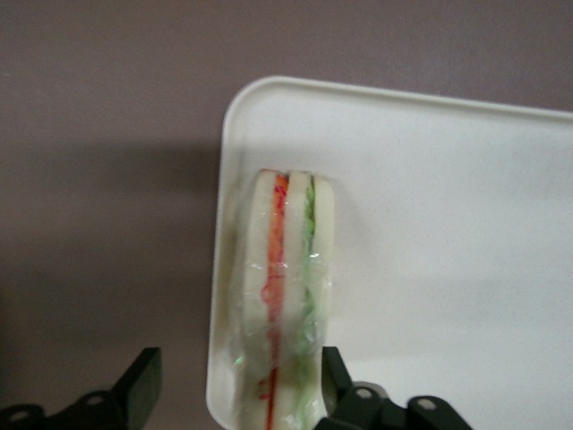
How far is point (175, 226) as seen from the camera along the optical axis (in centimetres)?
24.5

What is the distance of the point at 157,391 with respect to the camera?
0.140m

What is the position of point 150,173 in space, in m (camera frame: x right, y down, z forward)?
(-0.094, -0.031, 0.236)

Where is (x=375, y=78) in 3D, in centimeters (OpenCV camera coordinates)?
(5.4, -8.7, 21.4)

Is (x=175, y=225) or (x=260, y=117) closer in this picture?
(x=260, y=117)

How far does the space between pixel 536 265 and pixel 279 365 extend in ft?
0.644

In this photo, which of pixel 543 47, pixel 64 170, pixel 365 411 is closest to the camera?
pixel 365 411

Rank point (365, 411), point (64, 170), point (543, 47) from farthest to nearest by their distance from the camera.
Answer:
point (64, 170) > point (543, 47) > point (365, 411)

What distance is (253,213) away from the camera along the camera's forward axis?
0.672ft

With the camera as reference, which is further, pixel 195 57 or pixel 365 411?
pixel 195 57

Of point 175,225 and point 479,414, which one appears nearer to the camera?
point 175,225

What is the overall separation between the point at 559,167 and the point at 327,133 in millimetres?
151

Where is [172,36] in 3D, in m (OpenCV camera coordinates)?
(-0.072, -0.113, 0.213)

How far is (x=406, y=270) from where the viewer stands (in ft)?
0.800

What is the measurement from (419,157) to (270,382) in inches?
6.37

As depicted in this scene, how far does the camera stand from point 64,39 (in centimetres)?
21.7

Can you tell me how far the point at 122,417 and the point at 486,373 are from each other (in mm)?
262

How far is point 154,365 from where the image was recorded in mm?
135

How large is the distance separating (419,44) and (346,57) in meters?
0.044

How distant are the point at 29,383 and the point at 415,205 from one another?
336mm

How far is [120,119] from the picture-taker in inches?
8.97

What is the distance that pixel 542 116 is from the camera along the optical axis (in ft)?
0.707

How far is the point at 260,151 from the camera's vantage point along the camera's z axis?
22.8cm
